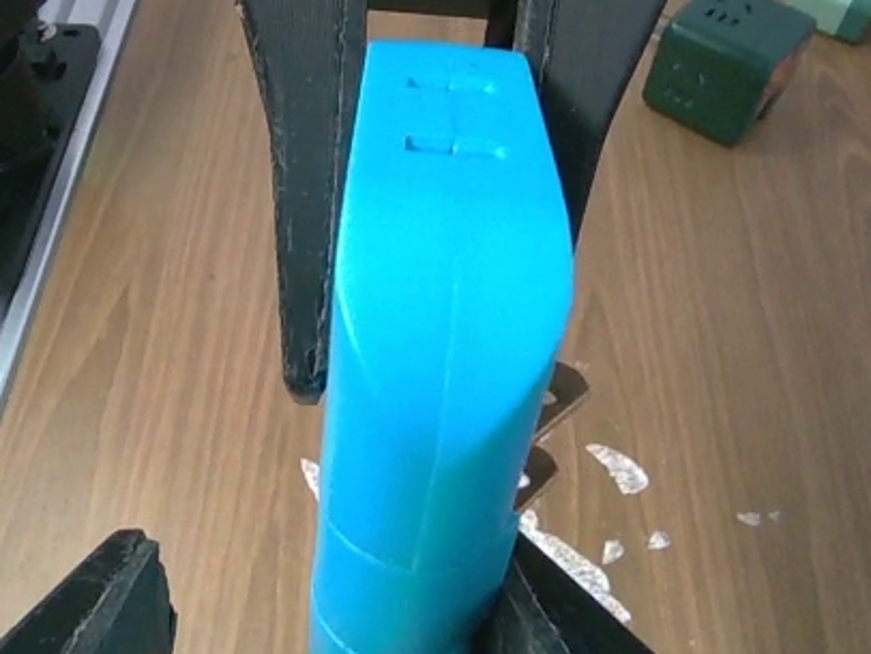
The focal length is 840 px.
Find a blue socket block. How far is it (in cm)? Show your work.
Position in the image: (453, 277)
Edge pixels: (327, 384), (539, 405)
Size in pixels = sqrt((539 - 327)**2 + (405 - 384)**2) = 213 px
Physical size ~ 1.5 cm
Depth = focal length * physical size / size in pixels = 840 * 1.5 / 213 = 5.9 cm
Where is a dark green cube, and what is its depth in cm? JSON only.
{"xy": [730, 48], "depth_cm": 40.6}
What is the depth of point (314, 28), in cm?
9.1
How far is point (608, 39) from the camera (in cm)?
9.0
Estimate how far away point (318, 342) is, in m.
0.096
